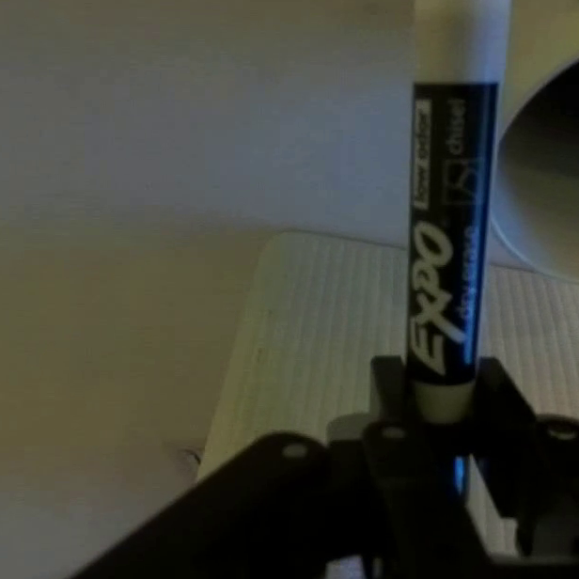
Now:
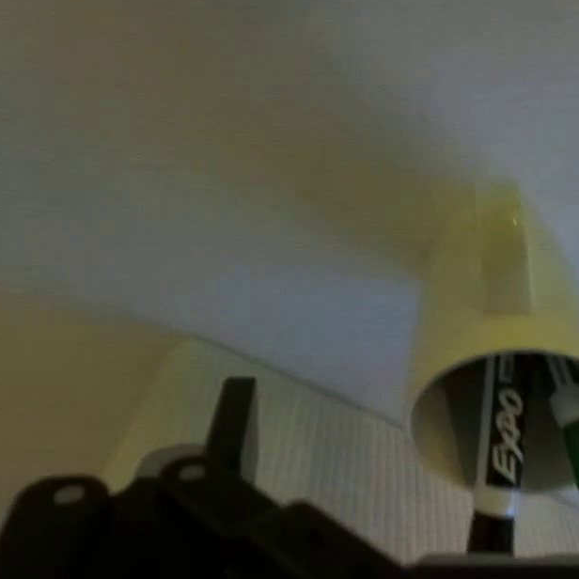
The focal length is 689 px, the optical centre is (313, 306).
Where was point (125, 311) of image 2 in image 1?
[202, 223]
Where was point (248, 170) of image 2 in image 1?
[279, 1]
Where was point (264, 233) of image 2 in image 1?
[322, 79]
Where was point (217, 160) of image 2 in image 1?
[240, 0]
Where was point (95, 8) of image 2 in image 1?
out of view
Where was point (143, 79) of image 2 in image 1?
out of view
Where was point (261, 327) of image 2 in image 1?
[353, 200]
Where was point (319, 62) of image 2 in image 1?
out of view
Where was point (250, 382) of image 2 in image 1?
on the gripper
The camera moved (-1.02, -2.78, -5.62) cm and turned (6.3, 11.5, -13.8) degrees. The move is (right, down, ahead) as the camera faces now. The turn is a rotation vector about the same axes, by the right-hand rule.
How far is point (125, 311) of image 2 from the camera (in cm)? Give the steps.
Same point in image 1: (202, 223)
Lens distortion: small
With the camera's turn undone = (202, 223) rotated by (-6.3, -11.5, 13.8) degrees = (72, 254)
Parallax in y = 254 - 311 = -57 px
Pixels from centre = 254 - 306 = -52 px
Depth = (focal length × move down - pixels from centre × move ahead) / parallax = (689 × (-2.78) - (-52) × (-5.62)) / (-57) = (-1915.42 - 292.24) / (-57) = -2207.66 / (-57) = 38.7 cm
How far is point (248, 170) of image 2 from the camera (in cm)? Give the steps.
Same point in image 1: (279, 1)
Lens distortion: small
With the camera's turn undone = (279, 1) rotated by (-6.3, -11.5, 13.8) degrees = (207, 67)
Parallax in y = 67 - 170 = -103 px
Pixels from centre = 67 - 306 = -239 px
Depth = (focal length × move down - pixels from centre × move ahead) / parallax = (689 × (-2.78) - (-239) × (-5.62)) / (-103) = (-1915.42 - 1343.18) / (-103) = -3258.6 / (-103) = 31.6 cm
